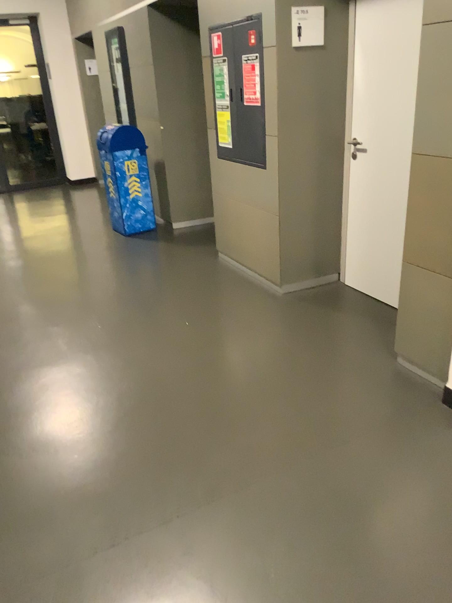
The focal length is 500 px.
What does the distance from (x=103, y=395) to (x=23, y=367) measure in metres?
0.63

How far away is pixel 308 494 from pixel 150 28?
14.5ft

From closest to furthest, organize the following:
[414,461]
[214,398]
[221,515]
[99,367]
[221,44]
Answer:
1. [221,515]
2. [414,461]
3. [214,398]
4. [99,367]
5. [221,44]

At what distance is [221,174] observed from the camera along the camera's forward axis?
12.9ft

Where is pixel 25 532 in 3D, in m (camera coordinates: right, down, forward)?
(-0.71, 0.85, 1.79)

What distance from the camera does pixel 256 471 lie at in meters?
1.99

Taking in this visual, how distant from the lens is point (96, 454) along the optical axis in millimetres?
2146

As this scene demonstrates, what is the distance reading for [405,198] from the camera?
2785 millimetres

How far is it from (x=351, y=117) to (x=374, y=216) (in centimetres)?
66

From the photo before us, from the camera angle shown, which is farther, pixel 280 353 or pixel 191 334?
pixel 191 334

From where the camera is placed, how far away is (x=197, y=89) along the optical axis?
5.00 m

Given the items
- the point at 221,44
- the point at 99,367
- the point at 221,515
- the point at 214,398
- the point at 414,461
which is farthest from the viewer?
the point at 221,44

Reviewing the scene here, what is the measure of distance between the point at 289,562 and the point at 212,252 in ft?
10.6

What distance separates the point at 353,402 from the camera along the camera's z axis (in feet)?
7.73

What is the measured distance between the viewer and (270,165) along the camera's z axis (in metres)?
3.26

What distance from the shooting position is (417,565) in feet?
5.16

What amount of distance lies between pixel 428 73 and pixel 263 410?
161 cm

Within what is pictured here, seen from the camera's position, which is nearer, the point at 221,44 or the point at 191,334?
the point at 191,334

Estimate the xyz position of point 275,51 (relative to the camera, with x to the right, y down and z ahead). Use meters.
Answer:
(0.30, -1.44, 2.96)

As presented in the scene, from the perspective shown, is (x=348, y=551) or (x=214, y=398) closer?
(x=348, y=551)

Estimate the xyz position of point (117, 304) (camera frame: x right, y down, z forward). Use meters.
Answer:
(-0.77, 0.06, 3.60)

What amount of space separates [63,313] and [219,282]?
116cm

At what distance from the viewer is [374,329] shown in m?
3.00
